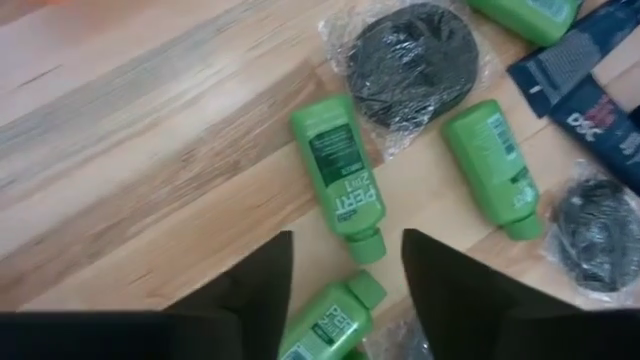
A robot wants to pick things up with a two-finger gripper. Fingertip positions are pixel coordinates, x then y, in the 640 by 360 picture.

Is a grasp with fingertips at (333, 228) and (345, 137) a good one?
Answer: No

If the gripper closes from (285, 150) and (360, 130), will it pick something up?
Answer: Yes

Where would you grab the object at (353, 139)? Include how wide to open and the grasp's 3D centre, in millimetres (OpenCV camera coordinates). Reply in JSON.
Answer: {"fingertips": [[296, 199], [380, 167]], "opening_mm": 58, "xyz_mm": [11, 0, 206]}

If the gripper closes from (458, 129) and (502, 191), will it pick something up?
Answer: No

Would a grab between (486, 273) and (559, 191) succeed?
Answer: No

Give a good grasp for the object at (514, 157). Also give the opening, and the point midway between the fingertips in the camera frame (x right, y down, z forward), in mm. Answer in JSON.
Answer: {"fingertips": [[440, 204], [524, 132]], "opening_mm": 84, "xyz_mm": [113, -11, 226]}

